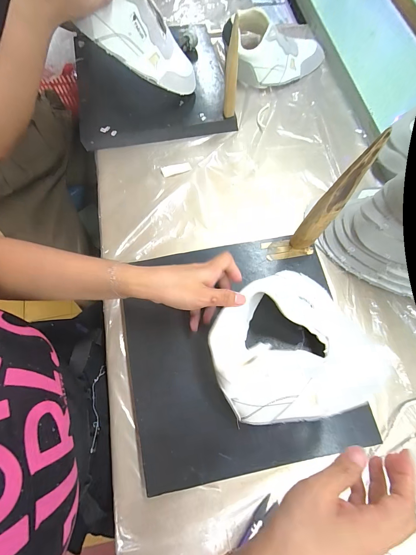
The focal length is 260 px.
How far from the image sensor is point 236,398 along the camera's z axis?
0.993ft

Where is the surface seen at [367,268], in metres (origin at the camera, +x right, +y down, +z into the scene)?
(0.244, -0.014, 0.405)

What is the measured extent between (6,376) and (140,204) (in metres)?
0.333

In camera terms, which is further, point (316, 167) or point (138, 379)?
point (316, 167)

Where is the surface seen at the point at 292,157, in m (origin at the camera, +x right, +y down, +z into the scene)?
(0.162, -0.231, 0.508)

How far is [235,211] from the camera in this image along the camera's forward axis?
1.545 ft

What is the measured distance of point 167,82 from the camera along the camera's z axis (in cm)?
45.8

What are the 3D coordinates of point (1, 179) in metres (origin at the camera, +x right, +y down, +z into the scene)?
(-0.459, -0.217, 0.586)

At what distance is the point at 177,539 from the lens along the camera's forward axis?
1.011 ft

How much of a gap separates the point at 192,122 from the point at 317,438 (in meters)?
0.557

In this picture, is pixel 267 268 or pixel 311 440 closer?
pixel 311 440

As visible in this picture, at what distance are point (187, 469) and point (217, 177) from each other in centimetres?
45.3

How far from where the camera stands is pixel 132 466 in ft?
1.110

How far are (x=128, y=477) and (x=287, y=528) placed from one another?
0.218 meters

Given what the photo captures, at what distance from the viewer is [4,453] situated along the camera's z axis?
0.595 ft

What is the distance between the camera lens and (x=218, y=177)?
490 mm

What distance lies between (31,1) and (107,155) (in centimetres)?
21.0

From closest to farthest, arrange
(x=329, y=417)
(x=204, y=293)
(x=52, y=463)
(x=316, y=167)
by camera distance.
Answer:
(x=52, y=463) < (x=204, y=293) < (x=329, y=417) < (x=316, y=167)

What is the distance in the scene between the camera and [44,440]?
0.684 ft

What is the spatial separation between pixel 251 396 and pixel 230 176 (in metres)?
0.376

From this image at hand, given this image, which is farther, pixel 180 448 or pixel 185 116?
pixel 185 116

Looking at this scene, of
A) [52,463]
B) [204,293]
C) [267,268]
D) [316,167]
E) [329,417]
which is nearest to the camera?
[52,463]

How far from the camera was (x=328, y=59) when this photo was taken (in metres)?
0.599
